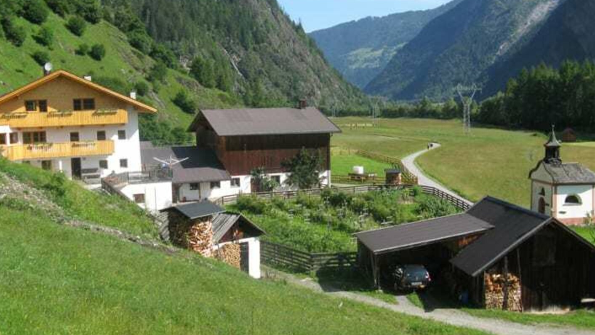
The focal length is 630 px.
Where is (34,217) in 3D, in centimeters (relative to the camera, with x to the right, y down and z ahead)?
(-792, 151, 1907)

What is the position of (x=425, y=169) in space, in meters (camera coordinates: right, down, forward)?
(14.09, 0.18, 69.86)

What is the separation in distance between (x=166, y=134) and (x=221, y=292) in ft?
210

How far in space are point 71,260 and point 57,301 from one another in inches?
168

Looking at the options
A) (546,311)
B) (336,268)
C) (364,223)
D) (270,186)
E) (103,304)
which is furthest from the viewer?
(270,186)

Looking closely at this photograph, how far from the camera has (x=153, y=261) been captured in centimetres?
1724

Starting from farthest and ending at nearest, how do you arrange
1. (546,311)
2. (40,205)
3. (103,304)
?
(546,311)
(40,205)
(103,304)

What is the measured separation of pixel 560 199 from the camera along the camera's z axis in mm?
44379

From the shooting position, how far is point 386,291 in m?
28.0

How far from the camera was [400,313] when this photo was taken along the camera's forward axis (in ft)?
74.3

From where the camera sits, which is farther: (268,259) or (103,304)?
(268,259)

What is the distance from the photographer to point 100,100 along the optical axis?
1828 inches

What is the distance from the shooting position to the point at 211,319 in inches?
488

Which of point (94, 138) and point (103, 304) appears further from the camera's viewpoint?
point (94, 138)

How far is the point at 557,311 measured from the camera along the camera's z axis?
2643 cm

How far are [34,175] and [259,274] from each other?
416 inches

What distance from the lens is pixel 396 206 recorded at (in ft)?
154

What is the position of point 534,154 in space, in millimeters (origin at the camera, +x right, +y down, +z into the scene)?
(29790, -1695, 79820)

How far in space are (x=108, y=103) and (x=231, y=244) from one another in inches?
948

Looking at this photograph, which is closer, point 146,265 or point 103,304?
point 103,304

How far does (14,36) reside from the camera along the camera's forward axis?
72.8 metres

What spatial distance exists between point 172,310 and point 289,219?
30778 millimetres

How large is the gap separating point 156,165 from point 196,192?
3.92 metres
